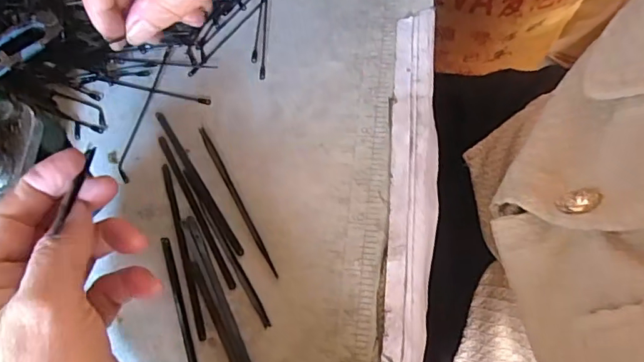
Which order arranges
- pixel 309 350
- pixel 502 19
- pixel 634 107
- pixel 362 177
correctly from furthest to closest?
pixel 502 19 > pixel 362 177 > pixel 309 350 > pixel 634 107

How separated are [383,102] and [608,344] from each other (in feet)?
0.527

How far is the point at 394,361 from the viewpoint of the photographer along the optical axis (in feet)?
0.786

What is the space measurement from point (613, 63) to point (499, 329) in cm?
17.9

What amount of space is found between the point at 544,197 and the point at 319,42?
0.507 feet

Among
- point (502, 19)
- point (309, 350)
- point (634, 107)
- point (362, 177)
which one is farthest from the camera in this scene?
point (502, 19)

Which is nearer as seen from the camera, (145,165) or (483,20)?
(145,165)

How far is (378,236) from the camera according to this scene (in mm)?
264

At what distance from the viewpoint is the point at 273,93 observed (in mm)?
293

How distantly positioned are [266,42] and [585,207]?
0.643 ft

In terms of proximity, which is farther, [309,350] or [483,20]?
[483,20]

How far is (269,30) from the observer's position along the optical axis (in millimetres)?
306

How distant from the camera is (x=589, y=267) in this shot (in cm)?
22.1

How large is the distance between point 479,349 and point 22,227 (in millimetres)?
286

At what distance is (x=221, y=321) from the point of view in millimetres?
253

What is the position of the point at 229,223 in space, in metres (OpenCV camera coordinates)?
(-0.051, 0.023, 0.268)

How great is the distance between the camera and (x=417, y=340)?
0.245 meters

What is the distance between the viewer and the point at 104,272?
0.226 meters

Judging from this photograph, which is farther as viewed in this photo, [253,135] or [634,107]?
[253,135]

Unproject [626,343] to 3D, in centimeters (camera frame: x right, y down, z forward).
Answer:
(11.3, 6.0, 18.8)

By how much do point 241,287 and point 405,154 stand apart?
11.3 cm

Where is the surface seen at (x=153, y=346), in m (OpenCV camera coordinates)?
(-0.088, 0.087, 0.254)

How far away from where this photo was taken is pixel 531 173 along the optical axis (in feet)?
0.820
